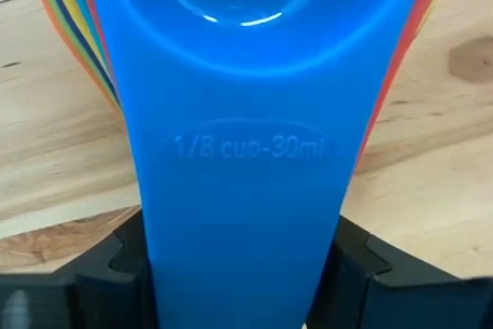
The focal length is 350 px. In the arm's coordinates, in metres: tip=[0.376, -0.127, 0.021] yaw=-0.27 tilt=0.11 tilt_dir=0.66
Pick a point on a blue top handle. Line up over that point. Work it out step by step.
Blue top handle: at (239, 196)
Spot straight below the gripper: (234, 206)
Error right in the image ~ -0.006 m
Error up in the image ~ 0.021 m
Image right, in the arm's axes = (cos(yaw), sin(yaw)) = (cos(-0.27), sin(-0.27)) = (0.964, -0.267)
Image up, in the arm's axes = (-sin(yaw), cos(yaw)) = (0.267, 0.964)
Move = error right * image right + error up * image up = -0.006 * (0.964, -0.267) + 0.021 * (0.267, 0.964) = (0.000, 0.022) m
Target = tip + move = (0.376, -0.127) + (0.000, 0.022) = (0.376, -0.105) m
Length of the move = sqrt(0.000**2 + 0.022**2) = 0.022 m
Lined up before the move (within 0.02 m)? 0.022 >= 0.02, so no
